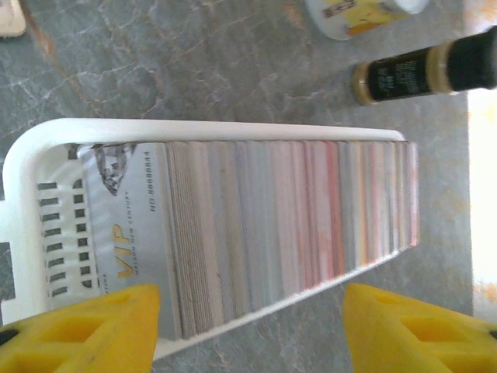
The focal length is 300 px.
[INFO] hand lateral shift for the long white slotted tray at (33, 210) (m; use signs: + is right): -0.078
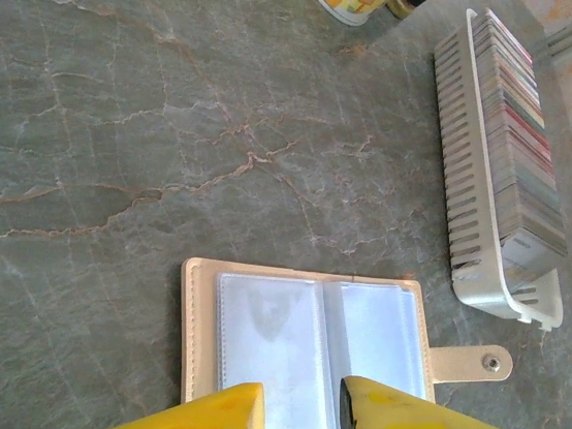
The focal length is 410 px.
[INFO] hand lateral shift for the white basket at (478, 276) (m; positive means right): 0.120
